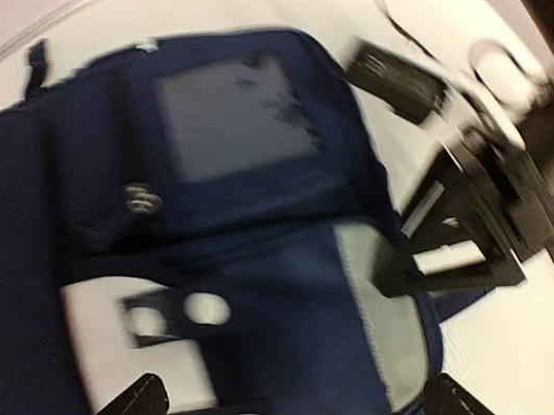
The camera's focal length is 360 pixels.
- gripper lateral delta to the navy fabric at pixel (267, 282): left by 17 millimetres
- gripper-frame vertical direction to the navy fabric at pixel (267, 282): down
